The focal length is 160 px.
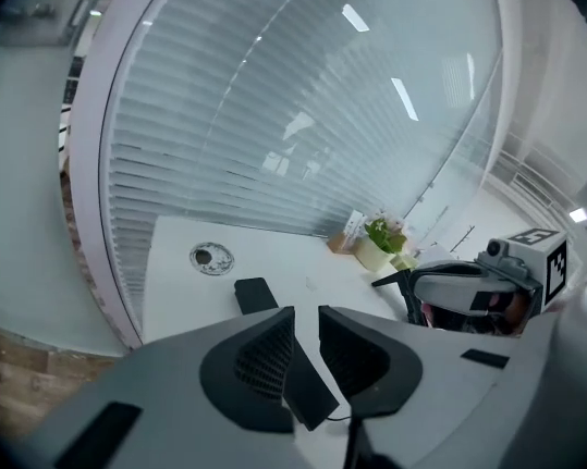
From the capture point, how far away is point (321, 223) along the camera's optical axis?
0.49 meters

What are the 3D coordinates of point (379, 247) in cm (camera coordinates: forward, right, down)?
(47.2, 26.7, 4.3)

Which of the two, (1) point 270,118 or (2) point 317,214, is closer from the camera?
(1) point 270,118

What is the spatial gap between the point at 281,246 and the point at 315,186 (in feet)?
0.56

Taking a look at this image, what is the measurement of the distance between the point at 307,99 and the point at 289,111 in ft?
0.14

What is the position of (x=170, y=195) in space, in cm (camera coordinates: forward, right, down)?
(25.3, -21.9, -6.7)

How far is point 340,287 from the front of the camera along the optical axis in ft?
1.09

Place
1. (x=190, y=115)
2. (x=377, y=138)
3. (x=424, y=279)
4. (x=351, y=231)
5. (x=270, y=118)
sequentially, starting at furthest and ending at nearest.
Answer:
(x=351, y=231) → (x=377, y=138) → (x=270, y=118) → (x=190, y=115) → (x=424, y=279)

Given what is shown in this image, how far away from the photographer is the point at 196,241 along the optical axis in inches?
9.28

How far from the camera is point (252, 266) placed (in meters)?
0.26

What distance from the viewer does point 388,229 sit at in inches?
17.90

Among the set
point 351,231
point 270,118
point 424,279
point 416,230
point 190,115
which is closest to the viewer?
point 424,279

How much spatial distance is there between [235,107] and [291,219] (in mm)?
284

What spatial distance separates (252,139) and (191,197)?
0.15 meters

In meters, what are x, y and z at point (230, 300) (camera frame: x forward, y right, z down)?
(0.196, -0.080, 0.084)

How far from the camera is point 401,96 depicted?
29.0cm

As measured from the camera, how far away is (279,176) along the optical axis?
0.33 metres

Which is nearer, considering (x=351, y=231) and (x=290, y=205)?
(x=290, y=205)

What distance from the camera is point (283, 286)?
25.9cm

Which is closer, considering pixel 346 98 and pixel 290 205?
pixel 346 98

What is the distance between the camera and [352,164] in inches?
15.49

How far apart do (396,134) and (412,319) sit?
0.51 meters

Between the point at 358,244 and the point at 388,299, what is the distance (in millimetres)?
199
